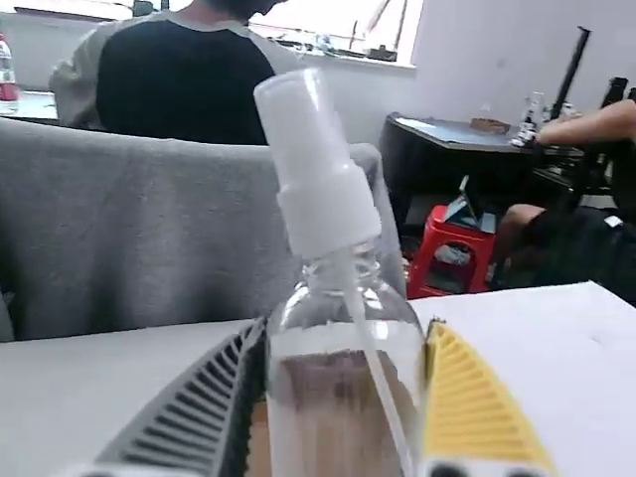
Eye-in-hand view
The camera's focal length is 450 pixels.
The bottle seen at x=339, y=388 has a depth from the camera of 10.5 centimetres.
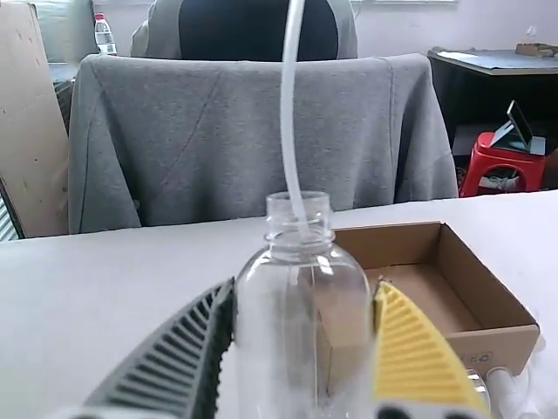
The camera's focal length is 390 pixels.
The point at x=306, y=340 has a depth from the camera of 11.3 centimetres.
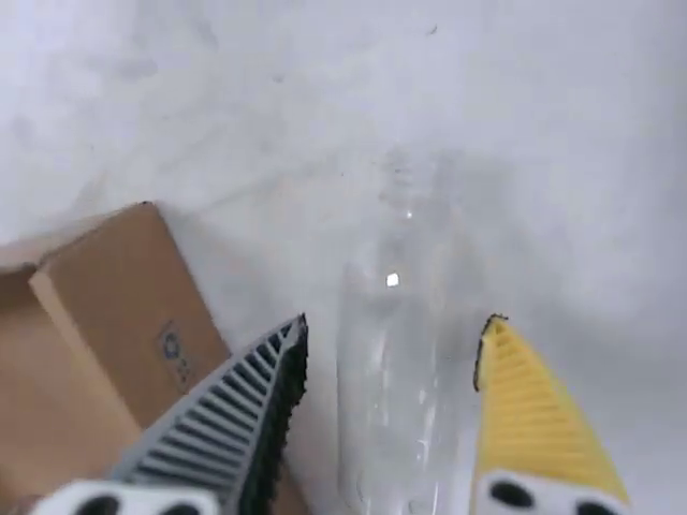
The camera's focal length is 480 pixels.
The point at x=335, y=42 has a depth from the camera of 13.7 centimetres.
